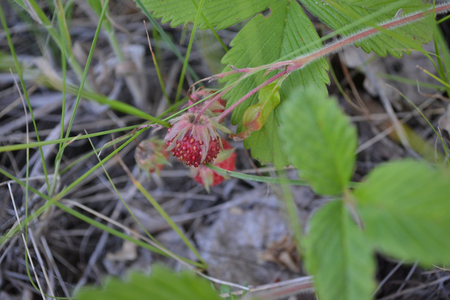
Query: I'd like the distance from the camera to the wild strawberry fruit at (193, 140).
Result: Approximately 111 mm.
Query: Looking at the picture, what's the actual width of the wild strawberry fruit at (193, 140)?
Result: Just about 13 mm.
